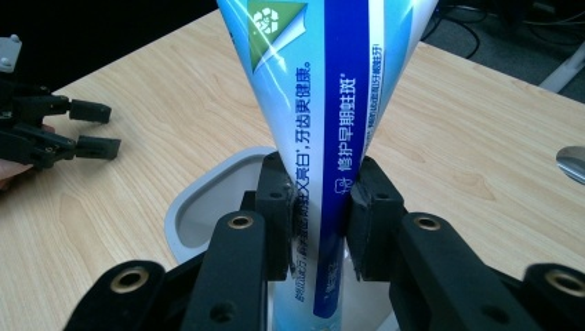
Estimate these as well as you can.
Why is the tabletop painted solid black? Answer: It isn't; it's light wood-grain.
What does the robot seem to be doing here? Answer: It seems to be picking up or moving a toothpaste tube with its gripper.
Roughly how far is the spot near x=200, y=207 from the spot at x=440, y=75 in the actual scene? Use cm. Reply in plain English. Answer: Best guess: 33.6 cm.
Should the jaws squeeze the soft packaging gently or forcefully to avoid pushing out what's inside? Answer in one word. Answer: Gently
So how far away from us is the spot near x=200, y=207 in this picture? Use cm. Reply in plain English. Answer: 16.7 cm, roughly.
